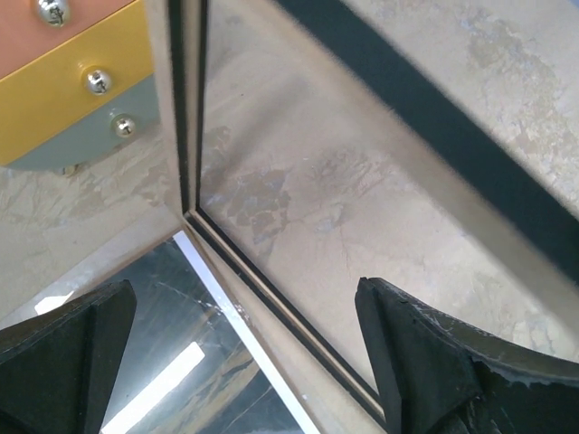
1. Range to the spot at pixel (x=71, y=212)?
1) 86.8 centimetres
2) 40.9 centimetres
2
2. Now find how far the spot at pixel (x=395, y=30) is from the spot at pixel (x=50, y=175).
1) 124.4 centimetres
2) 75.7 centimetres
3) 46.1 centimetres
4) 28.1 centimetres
3
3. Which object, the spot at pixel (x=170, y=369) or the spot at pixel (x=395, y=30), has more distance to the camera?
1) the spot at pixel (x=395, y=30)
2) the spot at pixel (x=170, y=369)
1
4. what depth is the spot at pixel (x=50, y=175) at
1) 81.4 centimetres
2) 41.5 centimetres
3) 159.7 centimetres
2
